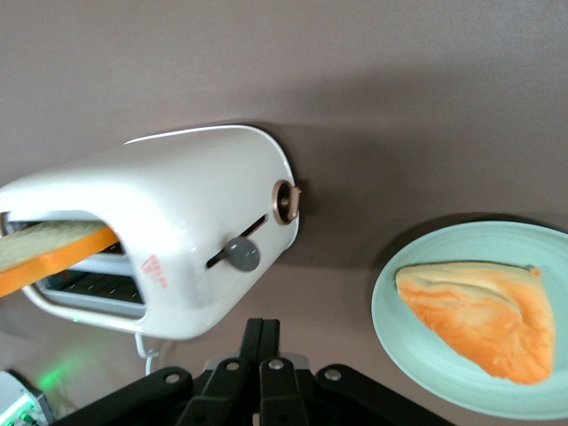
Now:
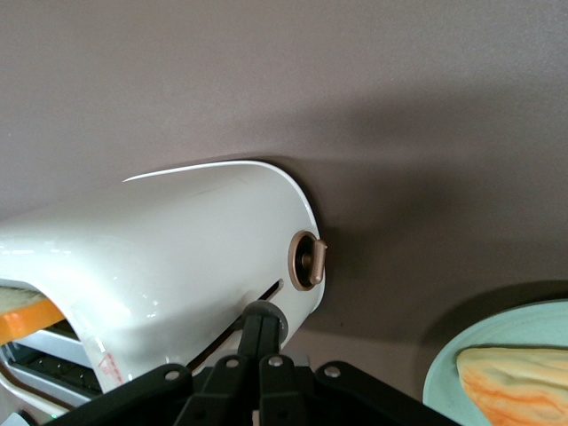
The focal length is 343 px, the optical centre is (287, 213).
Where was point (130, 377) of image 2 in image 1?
[169, 270]
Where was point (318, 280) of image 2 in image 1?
[294, 216]
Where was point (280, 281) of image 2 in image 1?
[265, 215]
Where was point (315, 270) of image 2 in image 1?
[292, 209]
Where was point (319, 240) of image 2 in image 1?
[295, 187]
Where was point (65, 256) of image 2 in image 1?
[116, 188]
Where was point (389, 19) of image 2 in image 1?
[348, 16]
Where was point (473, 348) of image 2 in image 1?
[408, 266]
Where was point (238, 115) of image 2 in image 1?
[228, 88]
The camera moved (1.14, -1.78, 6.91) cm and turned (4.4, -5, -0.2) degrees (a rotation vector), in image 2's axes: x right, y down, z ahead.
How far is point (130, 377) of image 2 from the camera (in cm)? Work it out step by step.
Same point in image 1: (169, 270)
Lens distortion: small
With the camera's turn undone = (169, 270) rotated by (-4.4, 5, 0.2) degrees = (200, 295)
Parallax in y = 295 - 377 = -82 px
Pixels from centre = 295 - 213 = 82 px
Depth = (focal length · move down - pixels from centre · move ahead) / parallax = (343 · (-1.78) - 82 · 6.91) / (-82) = (-610.54 - 566.62) / (-82) = -1177.16 / (-82) = 14.4 cm
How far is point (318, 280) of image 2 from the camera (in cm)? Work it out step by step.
Same point in image 1: (294, 216)
Lens distortion: small
With the camera's turn undone = (294, 216) rotated by (-4.4, 5, 0.2) degrees = (324, 243)
Parallax in y = 243 - 280 = -37 px
Pixels from centre = 243 - 213 = 30 px
Depth = (focal length · move down - pixels from centre · move ahead) / parallax = (343 · (-1.78) - 30 · 6.91) / (-37) = (-610.54 - 207.3) / (-37) = -817.84 / (-37) = 22.1 cm
